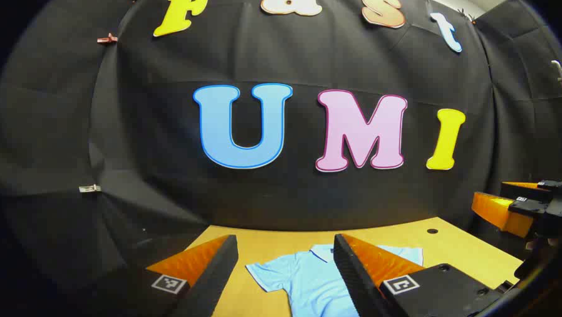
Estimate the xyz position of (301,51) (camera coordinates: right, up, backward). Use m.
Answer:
(0.068, 0.424, -0.616)

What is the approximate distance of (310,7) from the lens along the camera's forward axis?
58.4 cm

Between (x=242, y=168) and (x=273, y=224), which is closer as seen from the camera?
(x=242, y=168)

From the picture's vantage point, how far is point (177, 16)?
0.587m

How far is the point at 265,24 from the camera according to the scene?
600 millimetres

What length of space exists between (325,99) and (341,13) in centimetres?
44.6

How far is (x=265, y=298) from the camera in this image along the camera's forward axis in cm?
39.1

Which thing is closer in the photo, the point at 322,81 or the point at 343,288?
the point at 343,288

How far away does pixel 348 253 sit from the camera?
118 millimetres

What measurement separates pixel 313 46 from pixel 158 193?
0.861m

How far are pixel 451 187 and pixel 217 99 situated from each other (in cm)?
109.4

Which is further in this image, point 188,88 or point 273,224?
point 273,224

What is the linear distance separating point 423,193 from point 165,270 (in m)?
0.932

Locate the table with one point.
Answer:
[451,243]

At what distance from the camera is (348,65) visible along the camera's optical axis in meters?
0.622

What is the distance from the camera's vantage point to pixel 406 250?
551 mm

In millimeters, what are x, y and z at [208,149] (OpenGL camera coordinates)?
(-249, 34, -664)

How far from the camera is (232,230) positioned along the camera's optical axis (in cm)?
78.7
